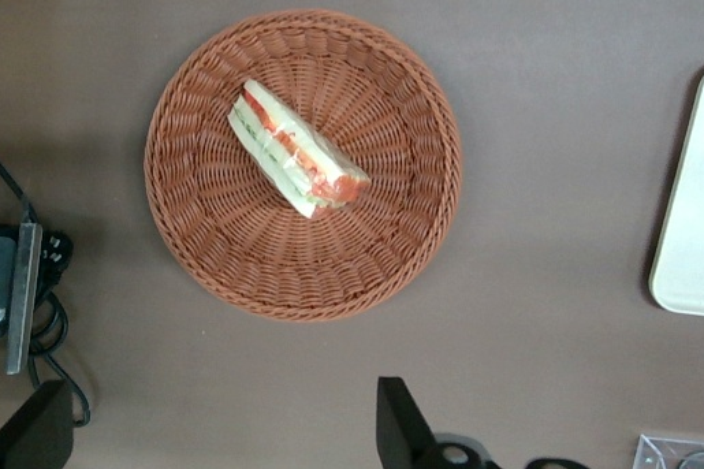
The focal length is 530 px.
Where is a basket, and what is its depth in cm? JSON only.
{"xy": [345, 74], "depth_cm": 51.6}
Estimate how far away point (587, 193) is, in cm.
54.8
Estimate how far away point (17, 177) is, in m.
0.555
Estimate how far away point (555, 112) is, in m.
0.535
